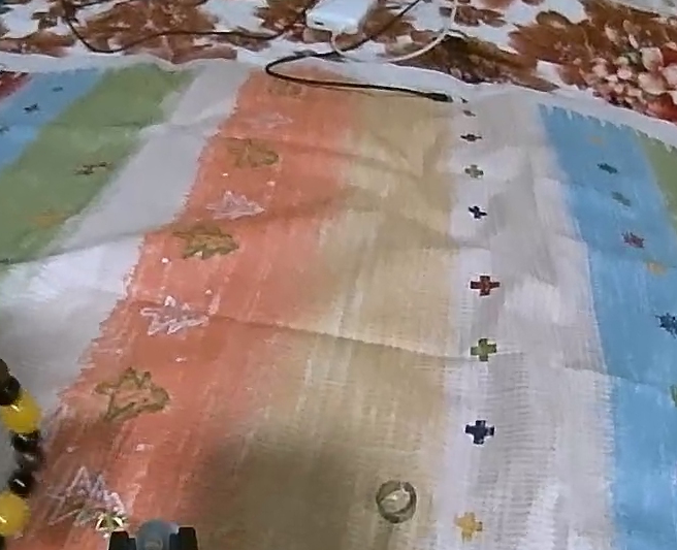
**Let me know the depth of point [174, 223]. Answer in inches. A rough figure will do. Say it as you would aloud.**
eighteen inches

**Of point [253, 334] and point [90, 114], which sits deeper in the scene?**
point [90, 114]

**Is point [126, 92] nearer the camera than point [301, 140], or is it the reverse?**
point [301, 140]

**What's the camera depth reading for point [328, 123] (inches)? A rough figure will do. Say it as you would aloud.**
twenty-three inches

**Now find how far point [90, 114] is from point [328, 160]. Answer in inches. A rough figure will do. Say it as you would aloud.**
ten inches

**What depth would a depth sensor at the camera report for point [328, 160] (inches)? A rough figure will do. Say it as you would aloud.**
twenty-one inches

**Judging from the image, how far is point [126, 92] from point [253, 334] (inches)? A rough figure will do. Say it as you would aloud.**
sixteen inches

